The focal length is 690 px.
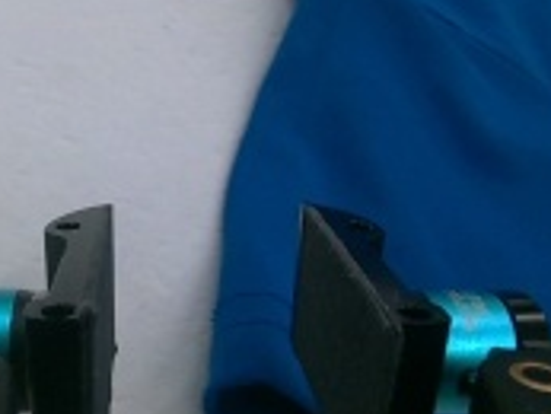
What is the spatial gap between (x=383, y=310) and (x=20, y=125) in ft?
0.313

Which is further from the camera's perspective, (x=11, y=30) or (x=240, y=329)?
(x=11, y=30)

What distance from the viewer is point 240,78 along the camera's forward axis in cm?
17.4

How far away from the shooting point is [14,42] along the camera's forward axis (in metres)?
0.155

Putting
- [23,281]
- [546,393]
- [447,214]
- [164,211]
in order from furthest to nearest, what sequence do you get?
[447,214]
[164,211]
[23,281]
[546,393]

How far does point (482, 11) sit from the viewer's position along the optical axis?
0.215m

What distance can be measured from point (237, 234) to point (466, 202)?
0.196ft

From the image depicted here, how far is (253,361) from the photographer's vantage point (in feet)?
0.412

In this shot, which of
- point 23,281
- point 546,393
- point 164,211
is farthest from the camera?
point 164,211

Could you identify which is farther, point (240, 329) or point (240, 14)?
point (240, 14)

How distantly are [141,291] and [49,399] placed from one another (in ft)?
0.196

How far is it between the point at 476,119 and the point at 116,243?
99 mm

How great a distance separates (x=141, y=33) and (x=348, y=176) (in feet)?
0.200

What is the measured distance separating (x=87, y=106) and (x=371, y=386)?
9.7 centimetres

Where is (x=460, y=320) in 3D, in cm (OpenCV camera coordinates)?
(2.1, 1.3, 8.5)

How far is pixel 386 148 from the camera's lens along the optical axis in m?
0.173

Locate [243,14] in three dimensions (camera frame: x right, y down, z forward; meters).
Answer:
(-0.009, -0.050, 0.187)

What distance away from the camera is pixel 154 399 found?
0.122 metres

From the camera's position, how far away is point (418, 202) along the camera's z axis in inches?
6.69

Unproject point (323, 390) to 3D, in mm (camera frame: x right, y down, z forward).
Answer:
(6, 26, 99)

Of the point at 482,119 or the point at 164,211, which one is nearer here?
the point at 164,211

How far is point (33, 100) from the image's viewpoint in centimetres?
14.8

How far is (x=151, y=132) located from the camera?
6.10 inches
